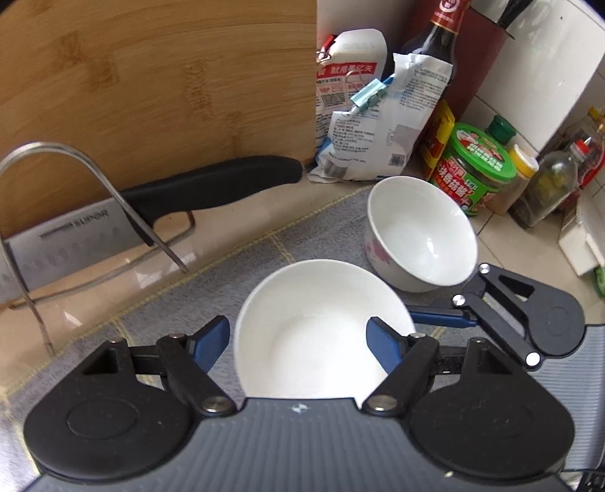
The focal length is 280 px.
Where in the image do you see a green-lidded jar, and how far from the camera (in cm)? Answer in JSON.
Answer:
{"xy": [477, 170], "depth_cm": 26.0}

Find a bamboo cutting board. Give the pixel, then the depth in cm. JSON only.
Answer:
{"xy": [151, 83], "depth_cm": 12.1}

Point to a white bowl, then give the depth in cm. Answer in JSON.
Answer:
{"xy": [318, 326], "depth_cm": 16.7}

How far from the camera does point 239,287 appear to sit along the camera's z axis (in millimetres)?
216

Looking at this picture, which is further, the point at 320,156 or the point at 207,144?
the point at 320,156

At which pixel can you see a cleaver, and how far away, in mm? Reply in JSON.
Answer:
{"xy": [151, 204], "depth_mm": 148}

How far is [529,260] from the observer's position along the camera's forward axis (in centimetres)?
31.0

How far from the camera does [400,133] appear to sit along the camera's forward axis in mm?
257

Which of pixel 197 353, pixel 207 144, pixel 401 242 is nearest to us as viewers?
pixel 197 353

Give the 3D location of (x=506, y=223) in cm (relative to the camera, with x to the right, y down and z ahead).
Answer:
(31.0, -4.6, 33.7)

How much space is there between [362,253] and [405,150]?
0.411 ft

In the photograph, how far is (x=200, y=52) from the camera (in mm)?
127

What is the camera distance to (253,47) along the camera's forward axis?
0.475 feet

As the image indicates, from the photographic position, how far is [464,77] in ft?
0.861

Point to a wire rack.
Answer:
(97, 170)

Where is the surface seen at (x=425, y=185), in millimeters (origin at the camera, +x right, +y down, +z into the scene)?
(121, -66, 246)

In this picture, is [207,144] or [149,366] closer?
[149,366]

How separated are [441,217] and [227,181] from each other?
0.661 feet

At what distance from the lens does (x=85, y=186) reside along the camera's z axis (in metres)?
0.121

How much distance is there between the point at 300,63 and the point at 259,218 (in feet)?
0.456

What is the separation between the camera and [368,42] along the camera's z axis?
0.742ft

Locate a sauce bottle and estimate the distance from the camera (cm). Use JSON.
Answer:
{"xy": [443, 39], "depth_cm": 19.8}

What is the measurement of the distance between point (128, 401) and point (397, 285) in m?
0.214
